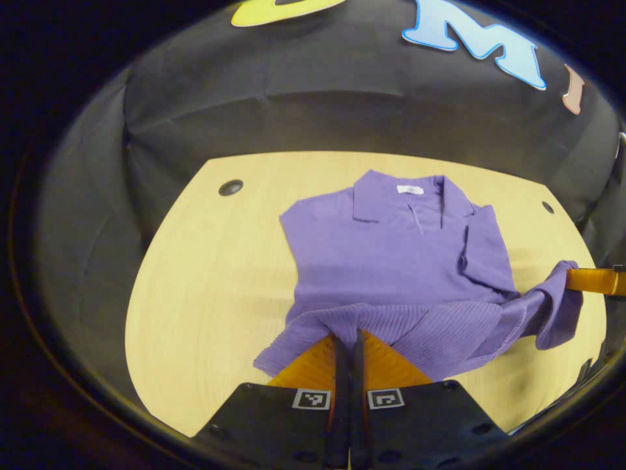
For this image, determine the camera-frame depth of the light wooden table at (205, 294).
28.3 cm.
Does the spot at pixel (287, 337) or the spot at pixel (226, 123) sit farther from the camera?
The spot at pixel (226, 123).
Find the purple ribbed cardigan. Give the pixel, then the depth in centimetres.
(388, 254), 27.6 cm
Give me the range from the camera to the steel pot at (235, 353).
Steel pot not visible.
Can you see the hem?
Yes.
